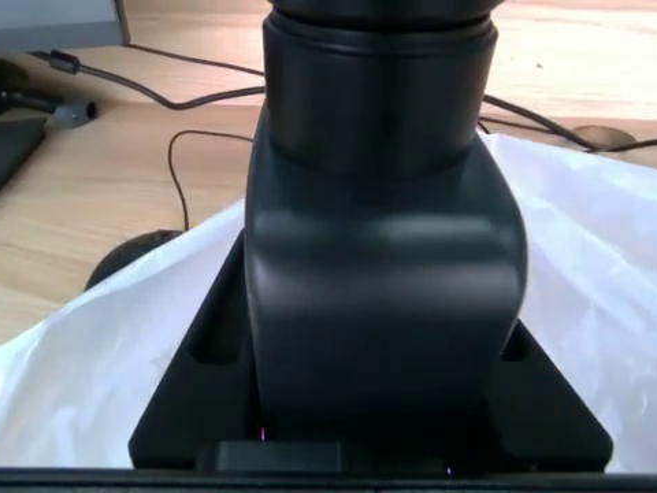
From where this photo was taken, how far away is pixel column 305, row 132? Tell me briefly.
I'd say 6.1 cm.
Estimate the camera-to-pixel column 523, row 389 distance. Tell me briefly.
Roughly 7.8 cm.
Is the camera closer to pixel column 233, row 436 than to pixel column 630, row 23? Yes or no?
yes
